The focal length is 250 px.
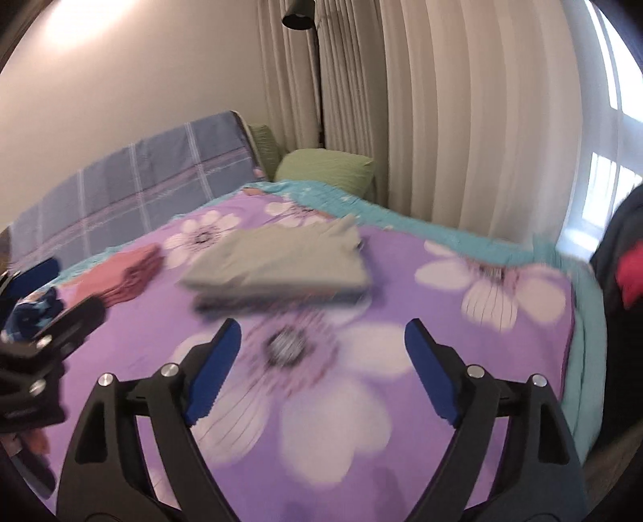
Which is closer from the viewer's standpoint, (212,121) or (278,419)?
(278,419)

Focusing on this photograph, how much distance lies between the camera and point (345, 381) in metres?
0.190

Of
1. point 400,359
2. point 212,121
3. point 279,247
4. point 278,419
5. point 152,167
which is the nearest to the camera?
point 278,419

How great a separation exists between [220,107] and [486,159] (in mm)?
1333

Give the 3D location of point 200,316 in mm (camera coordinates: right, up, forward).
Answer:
(-150, -75, 271)

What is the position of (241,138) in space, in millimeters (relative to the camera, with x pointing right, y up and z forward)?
(-394, 568, 1061)

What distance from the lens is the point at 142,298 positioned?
34.5cm

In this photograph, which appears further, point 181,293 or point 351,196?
point 351,196

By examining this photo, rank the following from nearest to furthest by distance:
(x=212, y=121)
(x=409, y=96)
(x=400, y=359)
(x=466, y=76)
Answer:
(x=400, y=359), (x=466, y=76), (x=409, y=96), (x=212, y=121)

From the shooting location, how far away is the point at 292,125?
1.231 metres

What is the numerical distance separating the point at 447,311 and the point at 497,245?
0.737 feet

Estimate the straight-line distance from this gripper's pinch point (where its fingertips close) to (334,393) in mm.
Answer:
95

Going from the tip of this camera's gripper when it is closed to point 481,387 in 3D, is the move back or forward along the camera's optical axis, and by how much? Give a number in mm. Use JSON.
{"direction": "back", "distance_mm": 72}

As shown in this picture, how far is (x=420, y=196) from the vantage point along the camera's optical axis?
32.12 inches

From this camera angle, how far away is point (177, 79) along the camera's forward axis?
0.914 meters

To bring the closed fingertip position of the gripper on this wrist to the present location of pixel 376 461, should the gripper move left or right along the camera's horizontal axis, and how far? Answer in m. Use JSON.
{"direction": "right", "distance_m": 0.038}

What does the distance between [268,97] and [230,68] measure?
321mm

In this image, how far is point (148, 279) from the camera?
43.5 centimetres

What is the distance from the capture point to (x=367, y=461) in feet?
0.426

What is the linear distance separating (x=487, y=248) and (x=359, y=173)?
506 millimetres

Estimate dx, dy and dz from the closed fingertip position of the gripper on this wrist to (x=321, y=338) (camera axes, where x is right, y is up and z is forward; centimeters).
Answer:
(-0.2, -4.5, 10.0)

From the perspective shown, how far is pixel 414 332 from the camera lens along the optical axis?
3.97 inches

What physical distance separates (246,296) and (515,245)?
0.444m

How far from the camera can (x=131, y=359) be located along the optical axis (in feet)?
0.703

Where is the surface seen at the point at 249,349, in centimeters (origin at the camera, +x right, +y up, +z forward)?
(-7.1, -9.2, 22.1)

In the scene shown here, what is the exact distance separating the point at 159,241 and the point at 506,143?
3.212 feet

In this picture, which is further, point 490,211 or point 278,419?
point 490,211
